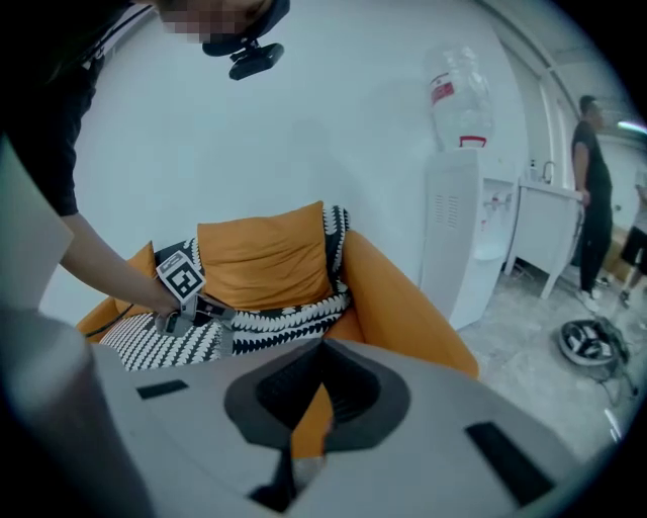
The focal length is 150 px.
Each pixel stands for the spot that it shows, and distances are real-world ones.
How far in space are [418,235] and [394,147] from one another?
44.3 centimetres

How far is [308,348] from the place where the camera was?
88 mm

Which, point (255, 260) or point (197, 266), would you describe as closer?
point (255, 260)

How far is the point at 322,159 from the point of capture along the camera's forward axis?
1.885 feet

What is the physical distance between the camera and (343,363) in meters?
0.079

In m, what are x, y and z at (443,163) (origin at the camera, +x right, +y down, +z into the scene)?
(0.472, -0.387, 0.456)

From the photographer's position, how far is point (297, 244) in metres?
0.486

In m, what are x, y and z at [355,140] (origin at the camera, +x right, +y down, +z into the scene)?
(0.130, -0.510, 0.543)

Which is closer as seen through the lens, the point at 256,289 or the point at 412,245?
the point at 256,289

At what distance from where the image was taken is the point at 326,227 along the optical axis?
2.003ft

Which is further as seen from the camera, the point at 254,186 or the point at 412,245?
the point at 412,245

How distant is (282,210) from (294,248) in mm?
271

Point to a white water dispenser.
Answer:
[465, 223]

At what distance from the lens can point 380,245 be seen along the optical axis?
74.1 centimetres

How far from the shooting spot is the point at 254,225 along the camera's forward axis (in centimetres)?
51.5

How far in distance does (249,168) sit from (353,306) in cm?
69.8

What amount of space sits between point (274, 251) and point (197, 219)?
55.3cm

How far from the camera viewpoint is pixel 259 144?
0.531 m
